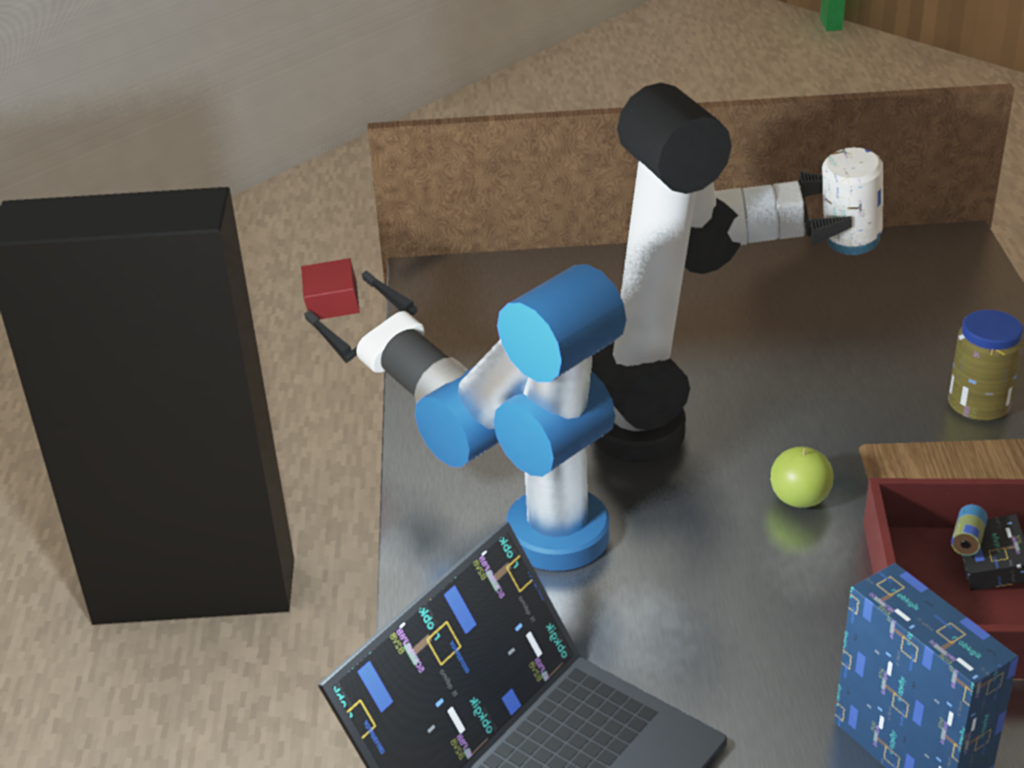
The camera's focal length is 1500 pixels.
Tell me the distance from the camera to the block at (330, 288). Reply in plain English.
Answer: Its depth is about 2.00 m.
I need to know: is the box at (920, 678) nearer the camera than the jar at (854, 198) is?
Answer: yes
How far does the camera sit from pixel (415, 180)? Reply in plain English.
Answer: The camera is 2.39 m from pixel (415, 180).
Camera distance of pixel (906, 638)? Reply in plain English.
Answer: It's 1.47 m away.
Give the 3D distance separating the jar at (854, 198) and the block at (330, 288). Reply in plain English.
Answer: Straight line: 0.70 m.
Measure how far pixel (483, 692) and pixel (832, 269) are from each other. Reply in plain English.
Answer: Straight line: 1.07 m.
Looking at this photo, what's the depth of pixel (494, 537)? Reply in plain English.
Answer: Approximately 1.66 m.
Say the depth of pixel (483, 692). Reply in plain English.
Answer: It's 1.62 m away.
